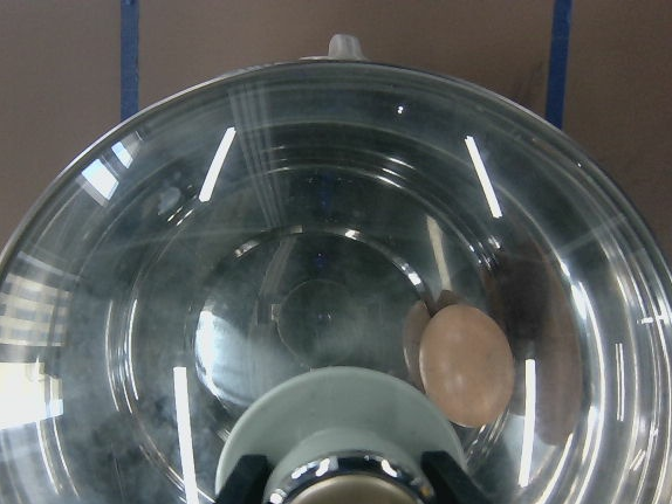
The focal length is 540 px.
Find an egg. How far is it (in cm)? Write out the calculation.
Location: (466, 363)
Edge pixels: (467, 305), (467, 426)
Apparent span = 426 - 305 = 121 px
Physical span ≈ 5.5 cm
Depth = focal length × physical span / apparent span = 540 × 5.5 / 121 = 24.5 cm
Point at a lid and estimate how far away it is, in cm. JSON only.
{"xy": [276, 227], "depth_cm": 25.0}
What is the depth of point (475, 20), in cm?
29.9
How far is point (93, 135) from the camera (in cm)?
31.0
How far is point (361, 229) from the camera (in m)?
0.252
